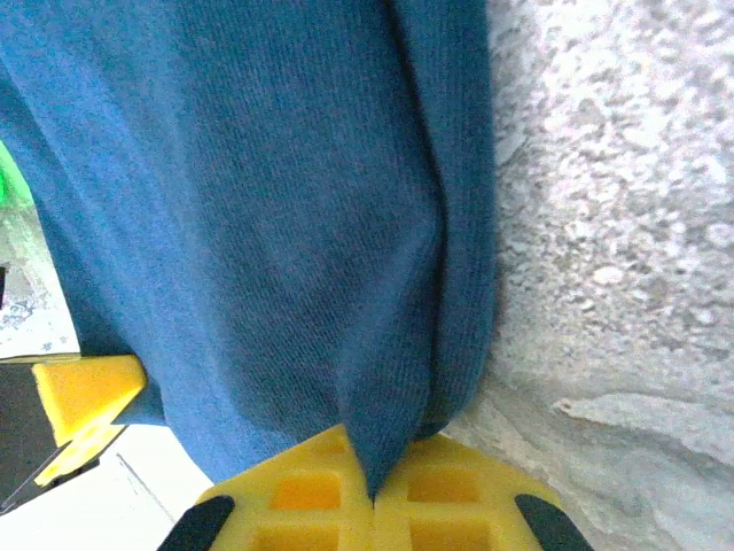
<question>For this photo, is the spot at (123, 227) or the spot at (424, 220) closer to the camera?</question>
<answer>the spot at (424, 220)</answer>
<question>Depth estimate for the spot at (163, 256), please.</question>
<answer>142 millimeters</answer>
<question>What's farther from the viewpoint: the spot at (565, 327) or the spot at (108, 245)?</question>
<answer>the spot at (108, 245)</answer>
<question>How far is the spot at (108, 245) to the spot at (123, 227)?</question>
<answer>21 millimeters</answer>
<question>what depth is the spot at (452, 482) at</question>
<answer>72 millimeters</answer>
